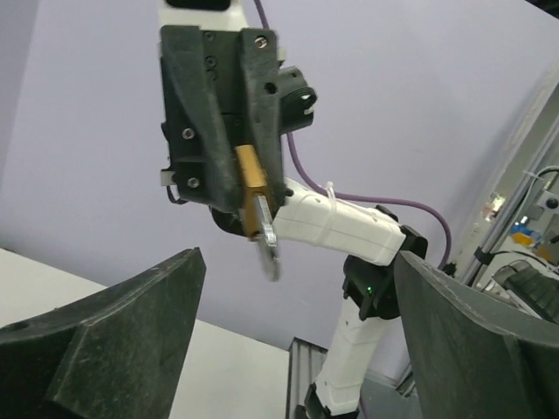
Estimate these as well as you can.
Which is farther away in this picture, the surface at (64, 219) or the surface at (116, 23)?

the surface at (64, 219)

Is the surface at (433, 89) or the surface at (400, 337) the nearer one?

the surface at (433, 89)

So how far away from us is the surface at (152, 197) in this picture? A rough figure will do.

86 cm

